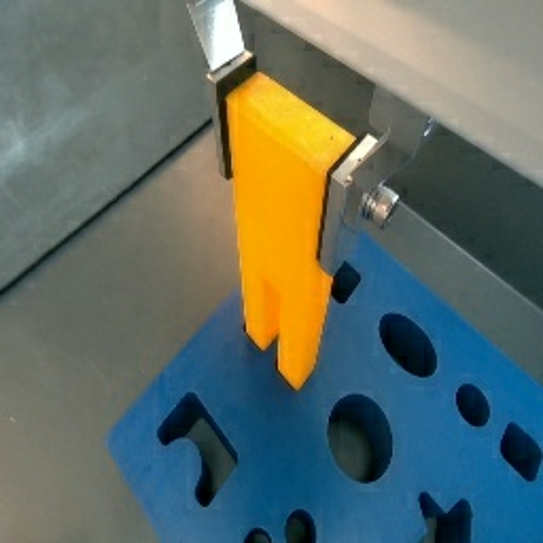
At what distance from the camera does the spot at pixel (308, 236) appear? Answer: From the lens, the spot at pixel (308, 236) is about 13.0 centimeters away.
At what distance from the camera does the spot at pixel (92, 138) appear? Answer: From the lens, the spot at pixel (92, 138) is about 35.5 centimeters away.
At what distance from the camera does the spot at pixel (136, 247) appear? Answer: From the lens, the spot at pixel (136, 247) is about 33.7 centimeters away.
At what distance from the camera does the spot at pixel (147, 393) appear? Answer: From the lens, the spot at pixel (147, 393) is about 22.5 centimeters away.
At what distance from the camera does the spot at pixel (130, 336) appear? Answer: From the lens, the spot at pixel (130, 336) is about 29.5 centimeters away.
